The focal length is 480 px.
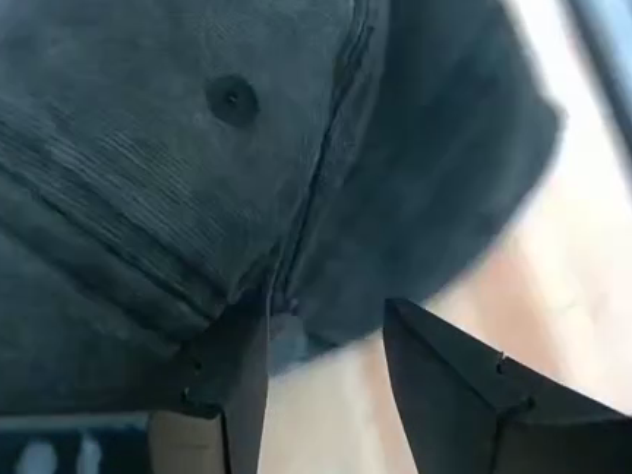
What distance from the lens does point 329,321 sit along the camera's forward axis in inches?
4.89

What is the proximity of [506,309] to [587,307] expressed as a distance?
0.04 meters

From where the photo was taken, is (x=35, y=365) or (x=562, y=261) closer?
(x=35, y=365)

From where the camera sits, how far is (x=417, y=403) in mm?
87

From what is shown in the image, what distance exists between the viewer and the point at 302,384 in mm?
136

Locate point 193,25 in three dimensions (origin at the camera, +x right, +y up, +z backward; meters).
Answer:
(-0.023, 0.039, -0.086)

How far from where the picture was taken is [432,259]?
0.14 m

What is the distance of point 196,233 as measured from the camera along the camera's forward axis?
86mm

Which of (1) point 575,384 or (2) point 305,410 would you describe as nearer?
(2) point 305,410

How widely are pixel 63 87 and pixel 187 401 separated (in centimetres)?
5.4

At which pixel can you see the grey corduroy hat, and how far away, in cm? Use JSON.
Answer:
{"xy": [183, 155], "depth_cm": 8.4}

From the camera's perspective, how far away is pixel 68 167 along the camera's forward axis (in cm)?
7.4

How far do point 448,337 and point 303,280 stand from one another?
0.04 meters

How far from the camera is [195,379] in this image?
0.07m

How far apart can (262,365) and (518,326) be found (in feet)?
0.38

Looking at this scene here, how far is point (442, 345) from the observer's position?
81 millimetres

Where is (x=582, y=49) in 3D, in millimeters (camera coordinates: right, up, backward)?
(126, 89, -229)

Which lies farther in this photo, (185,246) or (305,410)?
(305,410)
